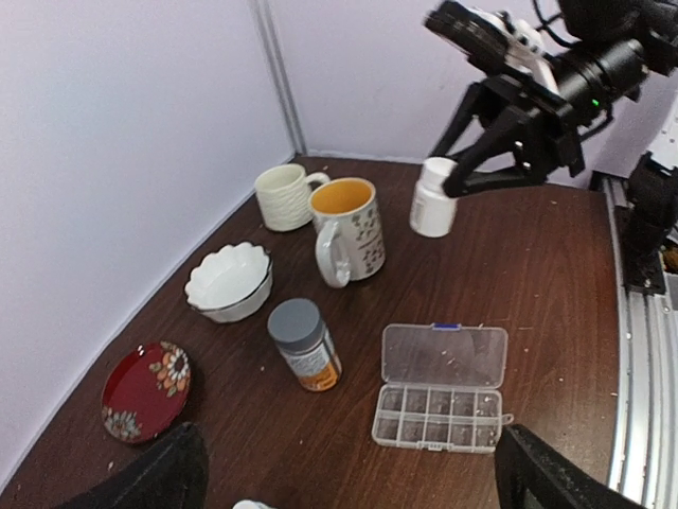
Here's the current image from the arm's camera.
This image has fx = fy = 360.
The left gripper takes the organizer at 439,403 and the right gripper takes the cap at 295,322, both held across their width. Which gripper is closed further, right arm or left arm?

right arm

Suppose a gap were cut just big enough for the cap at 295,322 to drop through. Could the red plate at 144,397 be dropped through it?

no

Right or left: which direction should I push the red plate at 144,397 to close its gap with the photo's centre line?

right

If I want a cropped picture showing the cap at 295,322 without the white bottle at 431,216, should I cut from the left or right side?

right

